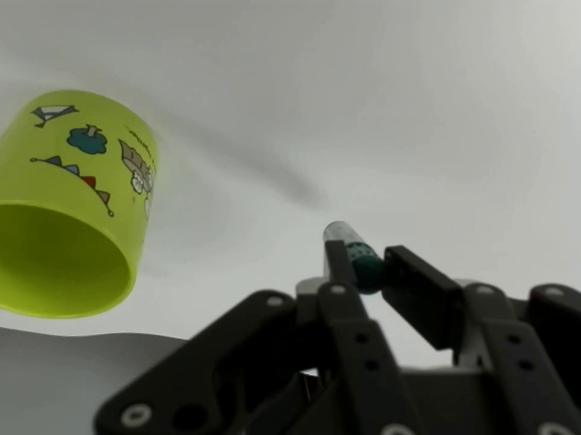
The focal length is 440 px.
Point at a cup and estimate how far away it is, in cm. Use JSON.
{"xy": [83, 168], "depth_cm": 20.7}
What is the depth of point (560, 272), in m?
0.409
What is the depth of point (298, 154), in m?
0.289
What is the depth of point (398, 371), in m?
0.088
